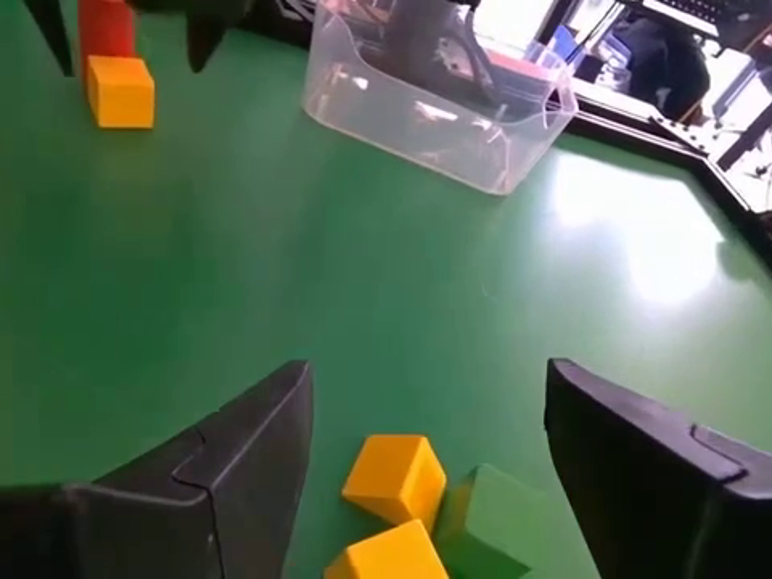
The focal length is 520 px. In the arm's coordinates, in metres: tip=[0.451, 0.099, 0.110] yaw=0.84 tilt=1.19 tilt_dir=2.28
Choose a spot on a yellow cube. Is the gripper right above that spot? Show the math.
Yellow cube: at (396, 555)
Going straight down, the gripper lands at: (309, 565)
Error right in the picture ~ 0.022 m
Error up in the picture ~ -0.005 m
Picture right, in the arm's axes = (cos(yaw), sin(yaw)) = (cos(0.84), sin(0.84)) = (0.667, 0.745)
Picture up, in the arm's axes = (-sin(yaw), cos(yaw)) = (-0.745, 0.667)
Move = error right * picture right + error up * picture up = 0.022 * (0.667, 0.745) + (-0.005) * (-0.745, 0.667) = (0.018, 0.013) m
Goal = tip + move = (0.451, 0.099) + (0.018, 0.013) = (0.469, 0.112) m
Length of the move = sqrt(0.018**2 + 0.013**2) = 0.022 m
Lined up (within 0.02 m)? 0.022 >= 0.02, so no
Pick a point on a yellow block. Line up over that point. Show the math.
Yellow block: at (396, 481)
Going straight down, the gripper lands at: (309, 565)
Error right in the picture ~ 0.026 m
Error up in the picture ~ 0.026 m
Picture right, in the arm's axes = (cos(yaw), sin(yaw)) = (cos(0.84), sin(0.84)) = (0.667, 0.745)
Picture up, in the arm's axes = (-sin(yaw), cos(yaw)) = (-0.745, 0.667)
Move = error right * picture right + error up * picture up = 0.026 * (0.667, 0.745) + 0.026 * (-0.745, 0.667) = (-0.002, 0.037) m
Goal = tip + move = (0.451, 0.099) + (-0.002, 0.037) = (0.449, 0.136) m
Length of the move = sqrt((-0.002)**2 + 0.037**2) = 0.037 m
Lined up before moving (within 0.02 m)? 0.037 >= 0.02, so no
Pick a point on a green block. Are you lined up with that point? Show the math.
Green block: at (492, 531)
Going straight down, the gripper lands at: (309, 565)
Error right in the picture ~ 0.057 m
Error up in the picture ~ 0.007 m
Picture right, in the arm's axes = (cos(yaw), sin(yaw)) = (cos(0.84), sin(0.84)) = (0.667, 0.745)
Picture up, in the arm's axes = (-sin(yaw), cos(yaw)) = (-0.745, 0.667)
Move = error right * picture right + error up * picture up = 0.057 * (0.667, 0.745) + 0.007 * (-0.745, 0.667) = (0.033, 0.047) m
Goal = tip + move = (0.451, 0.099) + (0.033, 0.047) = (0.484, 0.146) m
Length of the move = sqrt(0.033**2 + 0.047**2) = 0.057 m
Lined up (within 0.02 m)? 0.057 >= 0.02, so no
